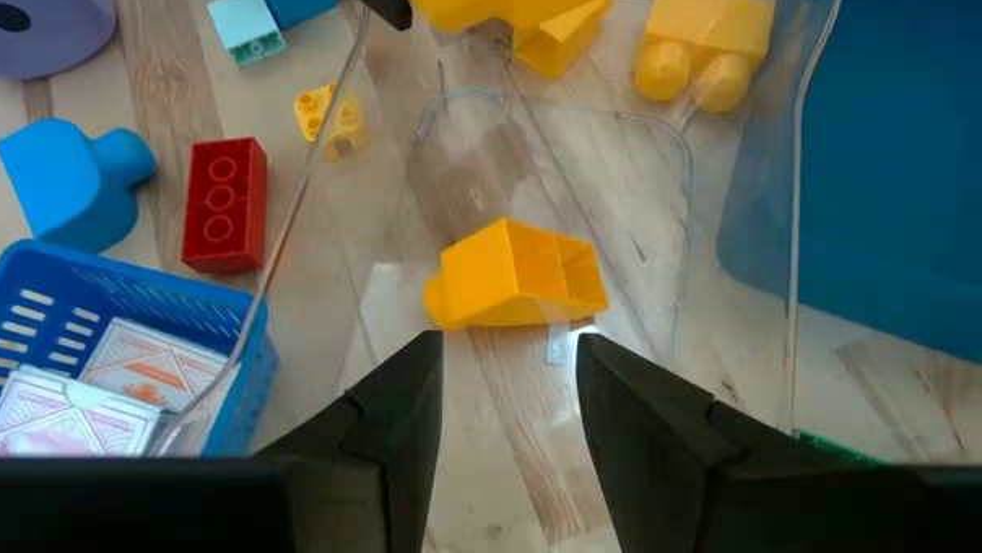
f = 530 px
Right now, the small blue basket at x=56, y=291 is 21.8cm from the gripper tips.
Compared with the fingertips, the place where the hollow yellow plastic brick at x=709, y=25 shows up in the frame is higher.
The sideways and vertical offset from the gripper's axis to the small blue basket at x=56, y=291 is 18.5cm to the left and 3.4cm down.
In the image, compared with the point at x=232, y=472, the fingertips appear higher.
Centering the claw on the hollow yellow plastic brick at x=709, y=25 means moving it 11.6cm to the right and 7.7cm up.
